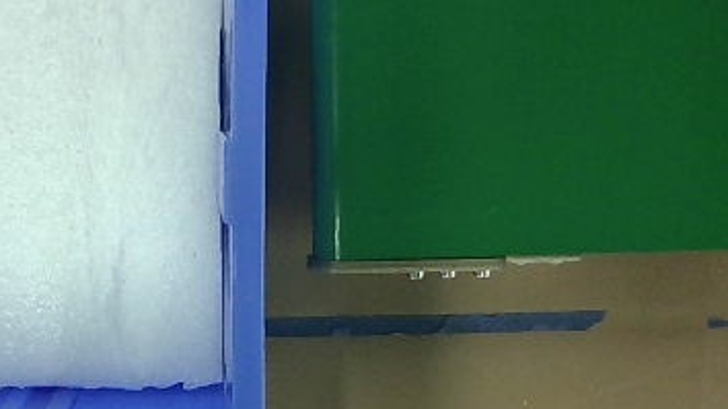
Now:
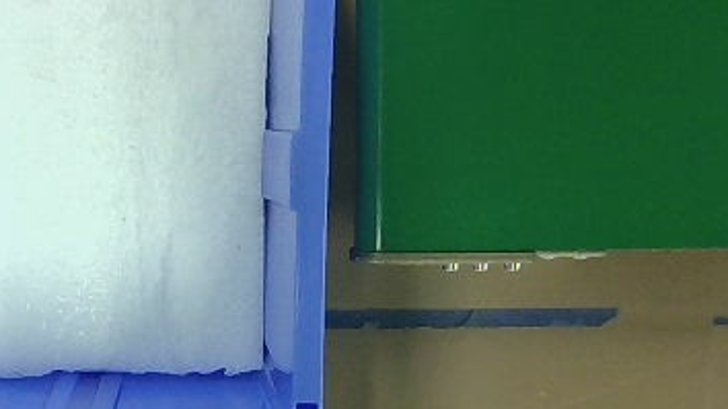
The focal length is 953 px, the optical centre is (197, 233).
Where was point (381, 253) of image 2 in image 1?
[339, 262]
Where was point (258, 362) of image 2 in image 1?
[217, 375]
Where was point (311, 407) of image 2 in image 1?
out of view
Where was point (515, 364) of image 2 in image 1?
[495, 371]
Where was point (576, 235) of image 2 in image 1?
[549, 239]
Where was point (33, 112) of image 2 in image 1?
out of view
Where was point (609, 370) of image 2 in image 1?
[596, 376]
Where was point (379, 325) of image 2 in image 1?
[349, 332]
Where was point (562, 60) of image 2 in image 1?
[531, 51]
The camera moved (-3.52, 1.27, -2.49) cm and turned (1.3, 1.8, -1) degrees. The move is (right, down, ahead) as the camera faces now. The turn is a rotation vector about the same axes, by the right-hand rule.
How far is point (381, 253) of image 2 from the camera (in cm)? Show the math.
Same point in image 1: (339, 262)
Lens distortion: small
With the camera's turn undone = (339, 262) rotated by (-1.3, -1.8, 1) degrees = (308, 286)
Shift in x = 308 − 381 = -73 px
Pixels from centre = 308 − 197 = 111 px
Depth = (focal length × move right − pixels from centre × move ahead) / shift = (953 × (-3.52) − 111 × (-2.49)) / (-73) = (-3354.56 − (-276.39)) / (-73) = -3078.17 / (-73) = 42.2 cm
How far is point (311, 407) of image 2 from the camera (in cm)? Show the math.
Same point in image 1: out of view, so can't triangulate
Estimated depth ≈ 36.4 cm
